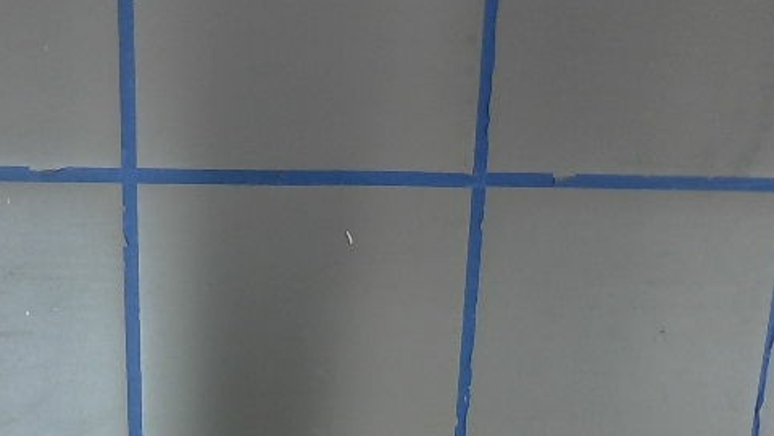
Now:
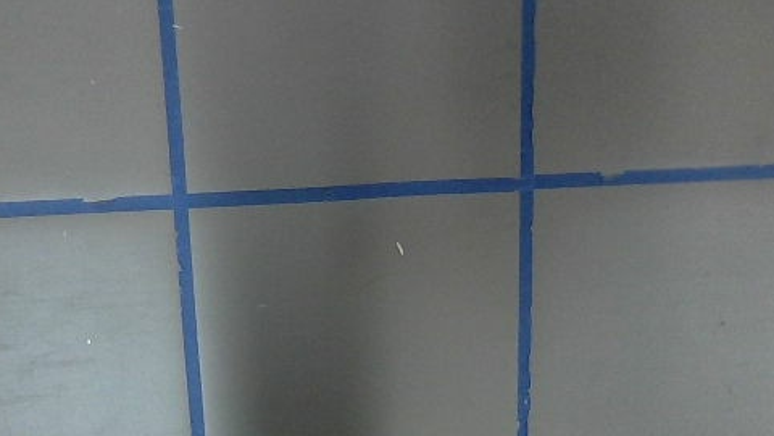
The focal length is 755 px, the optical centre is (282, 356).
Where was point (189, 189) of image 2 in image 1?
[139, 164]
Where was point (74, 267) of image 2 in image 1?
[16, 235]
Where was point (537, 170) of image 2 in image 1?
[490, 167]
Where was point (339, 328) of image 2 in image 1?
[284, 314]
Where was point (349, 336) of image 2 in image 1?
[293, 323]
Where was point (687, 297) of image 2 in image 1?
[629, 305]
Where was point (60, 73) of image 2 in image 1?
[11, 35]
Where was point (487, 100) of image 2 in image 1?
[444, 95]
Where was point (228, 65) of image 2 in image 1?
[184, 40]
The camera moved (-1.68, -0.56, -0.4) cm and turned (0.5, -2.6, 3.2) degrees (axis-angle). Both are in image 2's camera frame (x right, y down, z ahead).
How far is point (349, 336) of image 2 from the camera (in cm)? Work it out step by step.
Same point in image 1: (293, 323)
Lens distortion: small
Corrected for the turn = (293, 323) rotated by (-0.5, 2.6, -3.2) degrees = (326, 328)
Shift in x = 326 - 349 = -23 px
Pixels from centre = 326 - 282 = 44 px
Depth = (focal length * move right - pixels from centre * move ahead) / shift = (755 * (-1.68) - 44 * (-0.4)) / (-23) = (-1268.4 - (-17.6)) / (-23) = -1250.8 / (-23) = 54.4 cm
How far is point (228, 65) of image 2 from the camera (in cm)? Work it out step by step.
Same point in image 1: (184, 40)
Lens distortion: small
Corrected for the turn = (184, 40) rotated by (-0.5, 2.6, -3.2) degrees = (202, 54)
Shift in x = 202 - 228 = -26 px
Pixels from centre = 202 - 282 = -80 px
Depth = (focal length * move right - pixels from centre * move ahead) / shift = (755 * (-1.68) - (-80) * (-0.4)) / (-26) = (-1268.4 - 32) / (-26) = -1300.4 / (-26) = 50.0 cm
